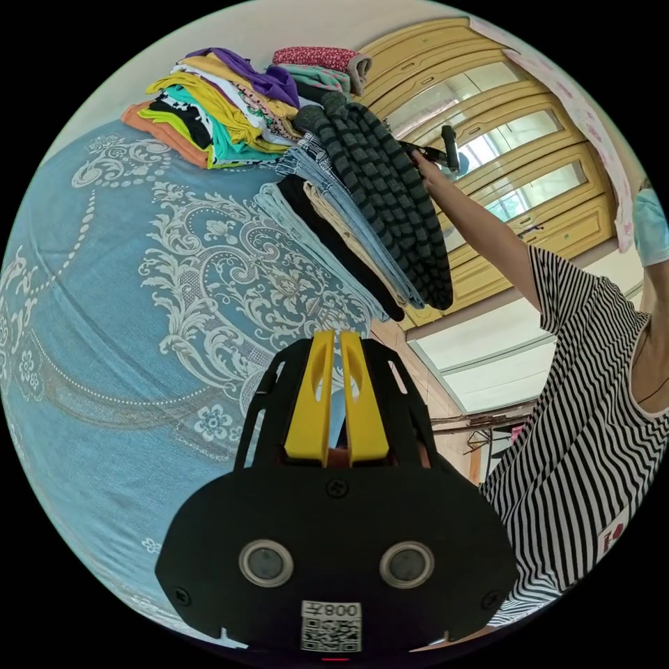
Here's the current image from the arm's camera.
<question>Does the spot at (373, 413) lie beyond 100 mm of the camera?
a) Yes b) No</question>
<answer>b</answer>
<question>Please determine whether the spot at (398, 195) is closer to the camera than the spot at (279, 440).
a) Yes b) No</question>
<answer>b</answer>
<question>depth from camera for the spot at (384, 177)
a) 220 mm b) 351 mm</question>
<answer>a</answer>
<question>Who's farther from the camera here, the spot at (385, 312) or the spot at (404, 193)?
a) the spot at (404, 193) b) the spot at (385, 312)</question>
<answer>b</answer>
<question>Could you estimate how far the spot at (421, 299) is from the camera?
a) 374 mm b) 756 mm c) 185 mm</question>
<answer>a</answer>
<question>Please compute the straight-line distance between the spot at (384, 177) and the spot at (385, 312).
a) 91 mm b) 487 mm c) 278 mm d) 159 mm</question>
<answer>c</answer>
